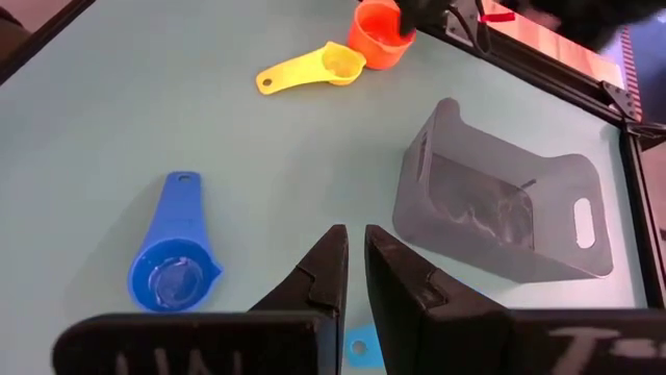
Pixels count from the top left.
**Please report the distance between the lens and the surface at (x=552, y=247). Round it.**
Roughly 14 inches.

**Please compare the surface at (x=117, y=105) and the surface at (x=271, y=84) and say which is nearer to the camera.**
Should be the surface at (x=117, y=105).

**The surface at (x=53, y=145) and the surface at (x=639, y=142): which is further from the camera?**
The farther one is the surface at (x=639, y=142).

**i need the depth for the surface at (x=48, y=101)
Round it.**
Depth: 12 inches.

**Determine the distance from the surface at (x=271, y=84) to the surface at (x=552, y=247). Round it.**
My estimate is 14 inches.

